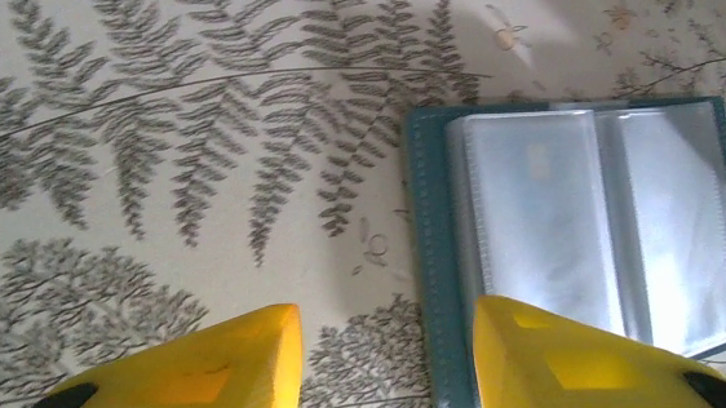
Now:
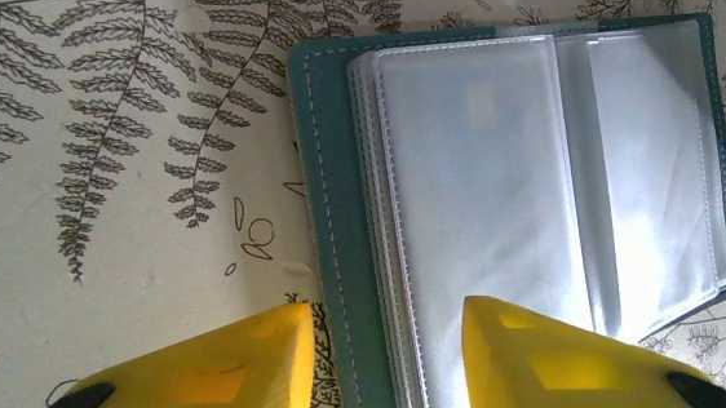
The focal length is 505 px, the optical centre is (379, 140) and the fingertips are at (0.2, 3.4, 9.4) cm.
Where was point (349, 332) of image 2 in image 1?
[438, 327]
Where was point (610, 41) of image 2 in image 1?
[638, 117]
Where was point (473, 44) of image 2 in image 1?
[532, 114]
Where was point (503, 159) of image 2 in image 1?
[554, 202]
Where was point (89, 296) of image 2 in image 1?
[266, 278]
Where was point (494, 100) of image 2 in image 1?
[547, 157]
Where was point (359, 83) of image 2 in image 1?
[452, 139]
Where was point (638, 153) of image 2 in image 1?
[664, 207]
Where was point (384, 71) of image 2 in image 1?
[470, 131]
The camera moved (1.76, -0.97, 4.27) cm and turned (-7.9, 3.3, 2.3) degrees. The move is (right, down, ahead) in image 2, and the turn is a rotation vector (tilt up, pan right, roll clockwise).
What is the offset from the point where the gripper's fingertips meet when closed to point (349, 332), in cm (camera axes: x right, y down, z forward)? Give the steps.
Match in image 1: (438, 327)
Lens distortion: small
Without the rotation = (438, 327) rotated by (7.9, -3.3, -2.3) degrees = (413, 249)
Parallax in y = 249 − 332 = -83 px
Pixels from centre = 249 − 140 = 109 px
Depth = (focal length × move down − pixels from centre × move ahead) ÷ parallax = (505 × (-0.97) − 109 × 4.27) ÷ (-83) = (-489.85 − 465.43) ÷ (-83) = -955.28 ÷ (-83) = 11.5 cm
Right of the camera = (x − centre x) × depth ÷ focal length = (349 − 379) × 11.5 ÷ 505 = -0.7 cm
Down from the camera = (y − centre y) × depth ÷ focal length = (332 − 140) × 11.5 ÷ 505 = 4.4 cm
From the fingertips = (right, down, depth) − fingertips = (-0.7, 4.4, 11.5) − (0.2, 3.4, 9.4) = (-0.9, 1.0, 2.1) cm
Would closing now pinch that exact spot? maybe
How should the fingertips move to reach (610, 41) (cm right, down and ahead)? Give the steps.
Match in image 1: (638, 117)
Lens distortion: small
Without the rotation = (638, 117) rotated by (7.9, -3.3, -2.3) degrees = (604, 38)
Parallax in x = 604 − 610 = -6 px, too small to triangulate
Depth by eye ≈ 15.1 cm
Right of the camera = (x − centre x) × depth ÷ focal length = (610 − 379) × 15.1 ÷ 505 = 6.9 cm
Down from the camera = (y − centre y) × depth ÷ focal length = (41 − 140) × 15.1 ÷ 505 = -3.0 cm
From the fingertips = (right, down, depth) − fingertips = (6.9, -3.0, 15.1) − (0.2, 3.4, 9.4) = (6.7, -6.4, 5.7) cm
Would closing now pinch that exact spot? no
